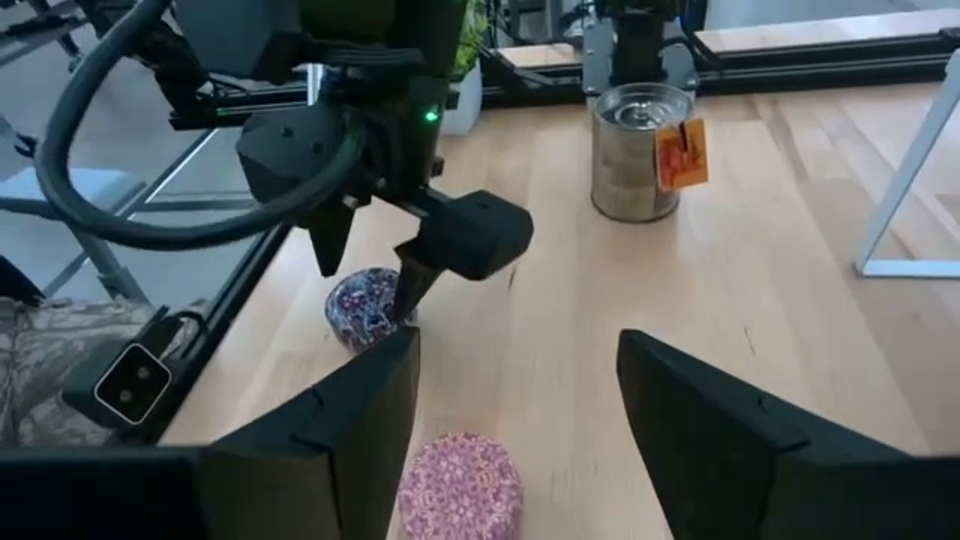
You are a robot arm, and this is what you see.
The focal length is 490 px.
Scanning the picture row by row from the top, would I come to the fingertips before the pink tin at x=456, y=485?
Yes.
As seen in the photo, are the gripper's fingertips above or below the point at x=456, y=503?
Above.
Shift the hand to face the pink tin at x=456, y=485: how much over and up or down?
Left by 2.2 centimeters, down by 12.9 centimeters.
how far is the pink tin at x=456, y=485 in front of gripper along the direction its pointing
~9.1 centimeters.
